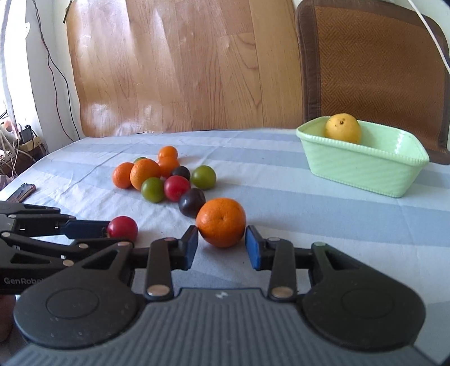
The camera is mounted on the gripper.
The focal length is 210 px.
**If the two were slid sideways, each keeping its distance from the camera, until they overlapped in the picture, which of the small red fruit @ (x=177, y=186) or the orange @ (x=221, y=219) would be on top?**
The orange

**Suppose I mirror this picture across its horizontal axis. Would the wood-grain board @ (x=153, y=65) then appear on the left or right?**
Left

